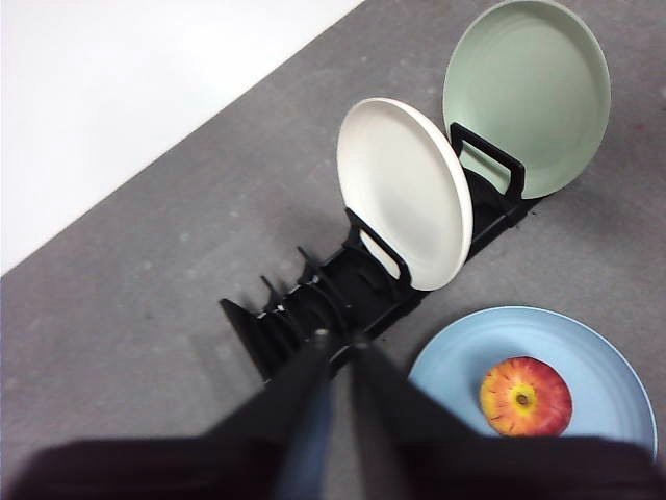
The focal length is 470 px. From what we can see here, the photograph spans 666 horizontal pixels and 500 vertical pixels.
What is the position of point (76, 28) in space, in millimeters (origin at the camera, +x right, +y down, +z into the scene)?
(-358, -301, 642)

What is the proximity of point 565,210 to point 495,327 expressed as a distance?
6.44 inches

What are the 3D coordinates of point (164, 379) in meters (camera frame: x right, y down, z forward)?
(-0.212, 0.156, 0.573)

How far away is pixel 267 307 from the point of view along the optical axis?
547mm

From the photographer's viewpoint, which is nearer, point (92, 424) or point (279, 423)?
point (279, 423)

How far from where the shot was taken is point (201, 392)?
0.549 meters

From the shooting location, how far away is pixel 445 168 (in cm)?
40.7

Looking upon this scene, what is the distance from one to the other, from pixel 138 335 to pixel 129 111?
1.181 feet

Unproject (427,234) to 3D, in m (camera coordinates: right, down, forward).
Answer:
(0.088, -0.016, 0.482)

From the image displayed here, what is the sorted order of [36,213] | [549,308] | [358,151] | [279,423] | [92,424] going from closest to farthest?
[279,423] < [549,308] < [358,151] < [92,424] < [36,213]

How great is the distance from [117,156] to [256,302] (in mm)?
388

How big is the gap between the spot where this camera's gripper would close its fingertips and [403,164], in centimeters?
37.0

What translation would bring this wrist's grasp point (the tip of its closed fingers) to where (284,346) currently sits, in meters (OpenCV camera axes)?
(-0.061, 0.078, 0.383)

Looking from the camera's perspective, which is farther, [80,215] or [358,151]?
[80,215]

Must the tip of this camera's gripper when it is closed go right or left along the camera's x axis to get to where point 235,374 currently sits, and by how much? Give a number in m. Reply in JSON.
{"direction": "left", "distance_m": 0.121}

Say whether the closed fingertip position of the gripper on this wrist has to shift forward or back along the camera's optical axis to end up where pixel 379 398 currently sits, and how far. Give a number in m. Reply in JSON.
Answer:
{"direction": "back", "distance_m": 0.042}

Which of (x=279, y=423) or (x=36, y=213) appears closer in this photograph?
(x=279, y=423)

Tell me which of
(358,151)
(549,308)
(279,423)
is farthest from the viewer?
(358,151)

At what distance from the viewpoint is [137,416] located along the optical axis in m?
0.559

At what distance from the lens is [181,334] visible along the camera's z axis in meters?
0.602

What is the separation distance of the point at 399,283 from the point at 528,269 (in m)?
0.137

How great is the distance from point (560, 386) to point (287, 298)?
0.301 m

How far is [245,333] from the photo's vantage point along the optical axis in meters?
0.486

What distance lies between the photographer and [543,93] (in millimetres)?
491

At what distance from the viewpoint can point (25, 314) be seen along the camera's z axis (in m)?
0.711

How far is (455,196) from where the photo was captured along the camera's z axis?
412 mm

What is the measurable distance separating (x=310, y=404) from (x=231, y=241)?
58.9 centimetres
